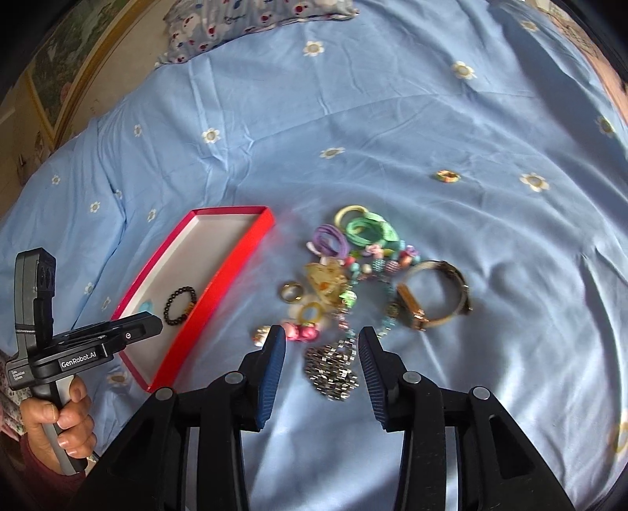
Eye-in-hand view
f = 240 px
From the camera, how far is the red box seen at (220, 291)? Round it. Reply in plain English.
Looks like 11 in.
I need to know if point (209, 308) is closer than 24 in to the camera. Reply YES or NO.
YES
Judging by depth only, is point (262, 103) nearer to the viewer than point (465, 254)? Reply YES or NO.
NO
